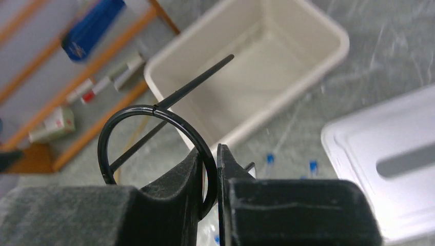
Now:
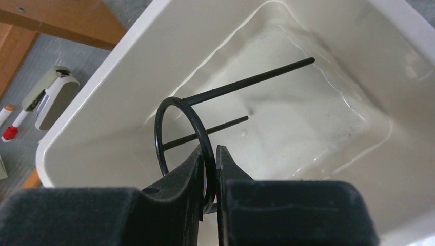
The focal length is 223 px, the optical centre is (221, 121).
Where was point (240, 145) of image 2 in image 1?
[246, 97]
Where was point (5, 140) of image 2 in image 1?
[84, 102]
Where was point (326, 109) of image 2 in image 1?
[294, 75]
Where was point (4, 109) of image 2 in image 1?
[89, 81]
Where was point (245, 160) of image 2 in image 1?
[249, 105]
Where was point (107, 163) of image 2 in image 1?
[172, 89]
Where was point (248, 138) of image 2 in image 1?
[251, 93]
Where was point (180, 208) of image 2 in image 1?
on the gripper
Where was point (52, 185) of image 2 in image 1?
[152, 82]
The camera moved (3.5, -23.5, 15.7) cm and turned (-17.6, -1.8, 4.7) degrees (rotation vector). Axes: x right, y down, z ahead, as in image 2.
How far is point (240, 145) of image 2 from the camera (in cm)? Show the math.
In image 1: (246, 97)
Lens distortion: small
Corrected for the turn = (246, 97) rotated by (17.6, 1.8, -4.7) degrees = (250, 20)
Disparity in y = 20 - 145 = -125 px
Pixels from centre = 20 - 121 = -101 px
Depth = (focal length · move down - pixels from centre · move ahead) / disparity = (223 · (-23.5) - (-101) · 15.7) / (-125) = (-5240.5 - (-1585.7)) / (-125) = -3654.8 / (-125) = 29.2 cm
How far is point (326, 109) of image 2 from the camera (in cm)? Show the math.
In image 1: (294, 75)
Lens distortion: small
Corrected for the turn = (294, 75) rotated by (17.6, 1.8, -4.7) degrees = (304, -12)
Disparity in y = -12 - 109 = -121 px
Pixels from centre = -12 - 121 = -133 px
Depth = (focal length · move down - pixels from centre · move ahead) / disparity = (223 · (-23.5) - (-133) · 15.7) / (-121) = (-5240.5 - (-2088.1)) / (-121) = -3152.4 / (-121) = 26.1 cm
